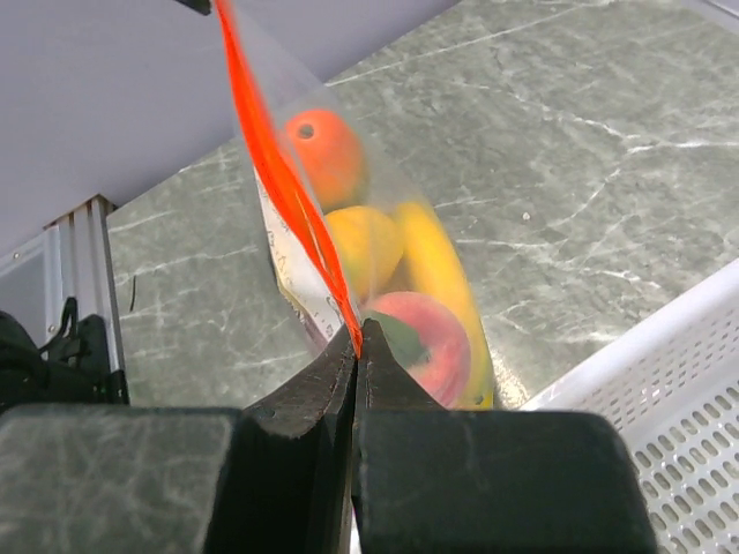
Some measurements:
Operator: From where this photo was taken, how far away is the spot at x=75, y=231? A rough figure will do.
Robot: 0.61 m
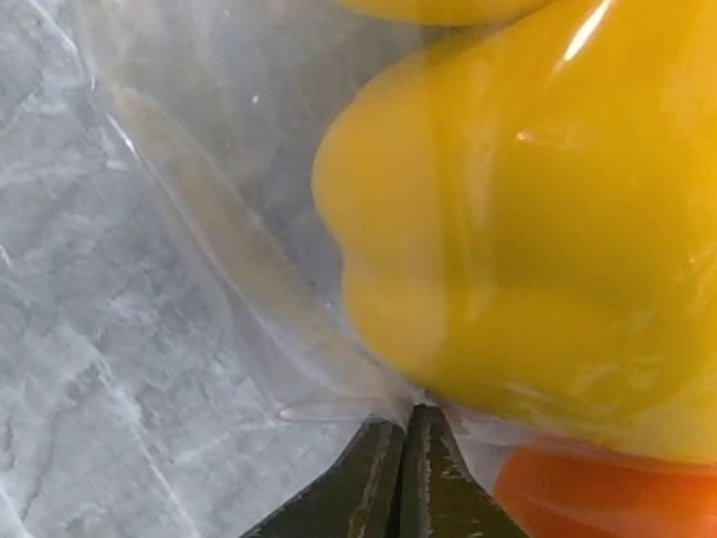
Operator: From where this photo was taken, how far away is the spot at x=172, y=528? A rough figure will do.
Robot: 0.20 m
